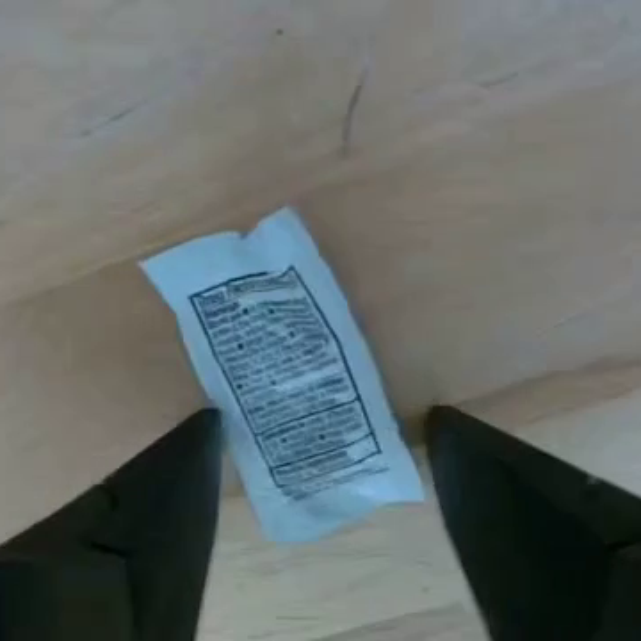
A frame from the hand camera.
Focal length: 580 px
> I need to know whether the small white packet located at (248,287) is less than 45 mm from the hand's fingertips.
Yes
